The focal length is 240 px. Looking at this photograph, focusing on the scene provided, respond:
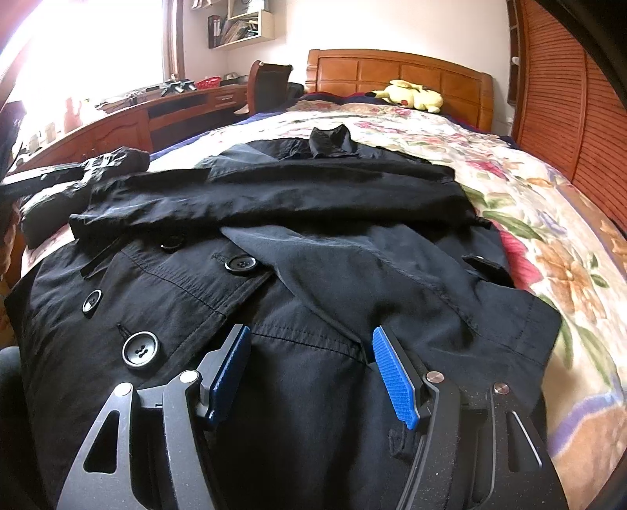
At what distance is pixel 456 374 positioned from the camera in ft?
0.297

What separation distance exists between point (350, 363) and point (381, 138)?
70.6 cm

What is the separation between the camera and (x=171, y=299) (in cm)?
12.9

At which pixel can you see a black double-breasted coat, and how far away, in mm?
(314, 275), 141 mm

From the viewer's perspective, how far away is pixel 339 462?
0.071m

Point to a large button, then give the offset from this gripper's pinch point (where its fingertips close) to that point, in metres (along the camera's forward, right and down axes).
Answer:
(140, 349), offset (-0.029, -0.092, 0.007)

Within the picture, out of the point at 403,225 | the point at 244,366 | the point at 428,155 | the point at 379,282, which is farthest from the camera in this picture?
the point at 428,155

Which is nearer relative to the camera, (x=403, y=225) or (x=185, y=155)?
(x=403, y=225)

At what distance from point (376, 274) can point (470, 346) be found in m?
0.069

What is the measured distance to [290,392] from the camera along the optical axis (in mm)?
94

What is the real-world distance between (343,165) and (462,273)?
0.165 m

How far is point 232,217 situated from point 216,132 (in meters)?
0.818

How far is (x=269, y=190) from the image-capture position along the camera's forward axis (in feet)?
0.720

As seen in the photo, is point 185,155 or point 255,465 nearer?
point 255,465

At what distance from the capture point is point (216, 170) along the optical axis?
255 mm

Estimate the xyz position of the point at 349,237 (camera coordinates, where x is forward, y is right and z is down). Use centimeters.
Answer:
(18.3, 3.0, -2.3)

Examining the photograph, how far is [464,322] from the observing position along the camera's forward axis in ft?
0.371

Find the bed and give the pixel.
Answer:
(549, 204)

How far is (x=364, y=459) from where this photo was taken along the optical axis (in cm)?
7.1

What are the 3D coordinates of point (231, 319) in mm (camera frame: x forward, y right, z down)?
(124, -43, 28)
